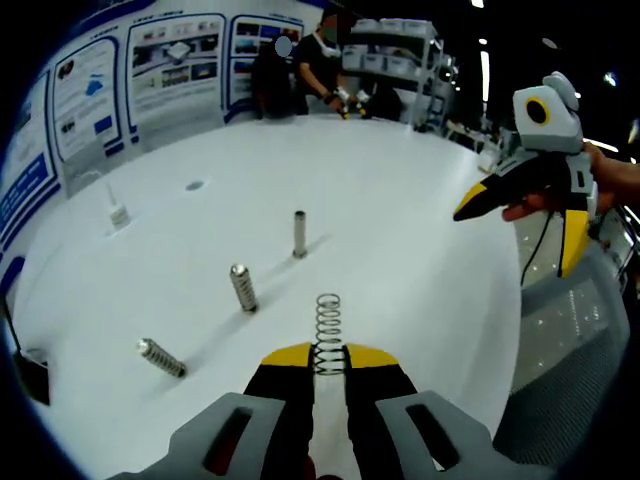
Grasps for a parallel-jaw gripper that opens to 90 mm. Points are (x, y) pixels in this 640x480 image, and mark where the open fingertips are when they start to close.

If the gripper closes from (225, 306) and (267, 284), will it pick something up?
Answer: Yes

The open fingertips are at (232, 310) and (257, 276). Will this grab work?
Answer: Yes

